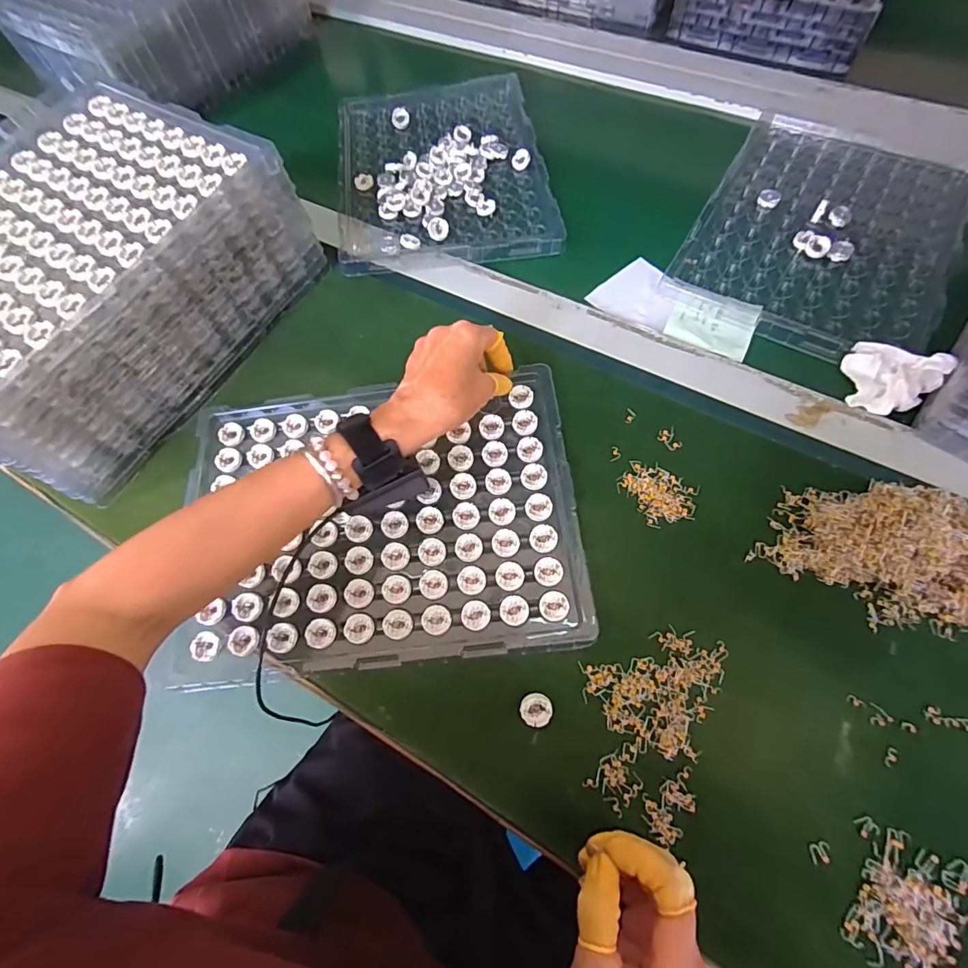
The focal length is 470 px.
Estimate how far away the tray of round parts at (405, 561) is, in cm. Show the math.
Endpoints: (152, 669), (595, 607)
Real size ≈ 39.6 cm
Size in the image = sqrt((595 - 152)^2 + (669 - 607)^2) = 447 px
Distance = focal length * real size / size in the image = 470 * 39.6 / 447 = 41.6 cm
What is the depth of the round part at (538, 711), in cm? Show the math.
Endpoints: (536, 692), (536, 729)
Real size ≈ 2.8 cm
Size in the image = 729 - 692 = 37 px
Distance = focal length * real size / size in the image = 470 * 2.8 / 37 = 35.6 cm
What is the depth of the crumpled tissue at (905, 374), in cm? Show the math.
Endpoints: (839, 366), (944, 382)
Real size ≈ 9.6 cm
Size in the image = sqrt((944 - 839)^2 + (382 - 366)^2) = 106 px
Distance = focal length * real size / size in the image = 470 * 9.6 / 106 = 42.6 cm
